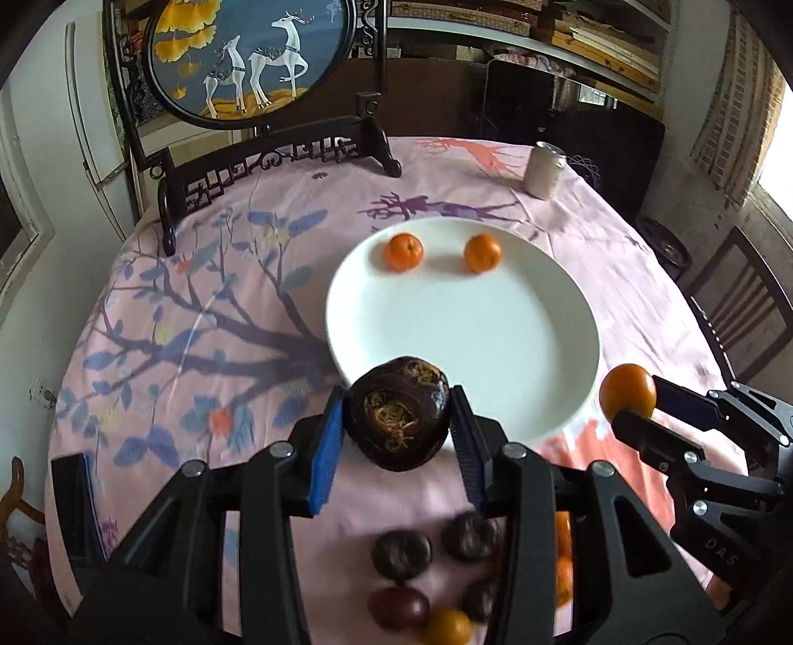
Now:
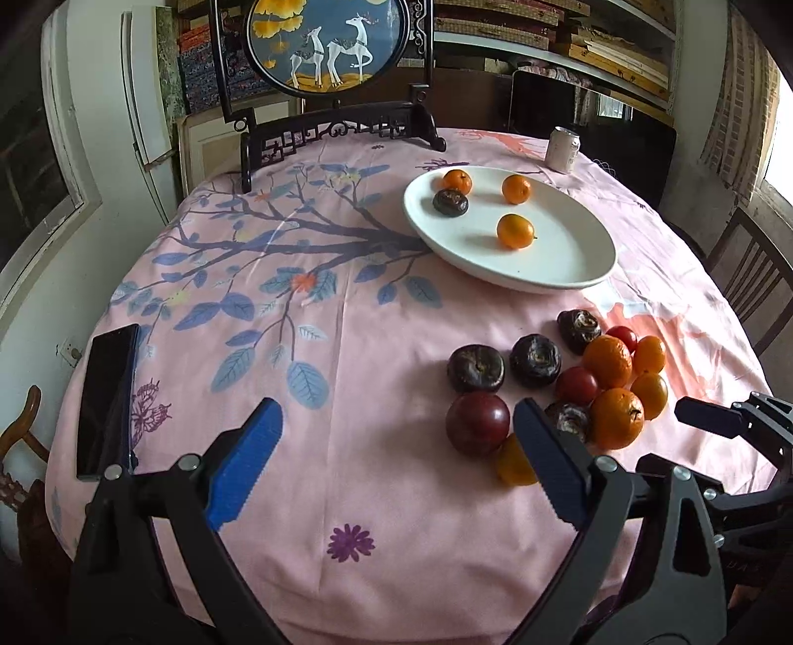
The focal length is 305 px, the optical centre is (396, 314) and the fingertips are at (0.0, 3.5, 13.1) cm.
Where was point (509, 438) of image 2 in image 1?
[436, 614]
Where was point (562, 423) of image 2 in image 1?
[485, 602]
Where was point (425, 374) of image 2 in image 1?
[350, 548]
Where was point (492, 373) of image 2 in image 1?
[416, 561]
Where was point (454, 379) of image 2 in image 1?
[377, 565]
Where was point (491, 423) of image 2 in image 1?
[409, 617]
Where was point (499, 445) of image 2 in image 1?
[425, 624]
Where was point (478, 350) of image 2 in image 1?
[403, 539]
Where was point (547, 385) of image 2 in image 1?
[481, 561]
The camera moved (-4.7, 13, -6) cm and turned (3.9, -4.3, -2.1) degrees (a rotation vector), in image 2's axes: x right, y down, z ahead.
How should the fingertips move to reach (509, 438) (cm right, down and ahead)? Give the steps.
Match in image 1: (436, 614)
Lens distortion: too large to triangulate
Depth by eye ≈ 15.8 cm
Right of the camera ≈ 6.5 cm
Down from the camera ≈ 7.2 cm
Offset = (right, down, depth) - fingertips = (6.5, 7.2, 15.8) - (0.0, 3.5, 13.1) = (6.5, 3.7, 2.7) cm
Between the fingers? no
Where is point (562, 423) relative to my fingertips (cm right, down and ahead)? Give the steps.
Match in image 1: (485, 602)
Lens distortion: too large to triangulate
Depth by eye ≈ 16.9 cm
Right of the camera ≈ 10.8 cm
Down from the camera ≈ 7.1 cm
Offset = (right, down, depth) - fingertips = (10.8, 7.1, 16.9) - (0.0, 3.5, 13.1) = (10.8, 3.6, 3.8) cm
Between the fingers? no
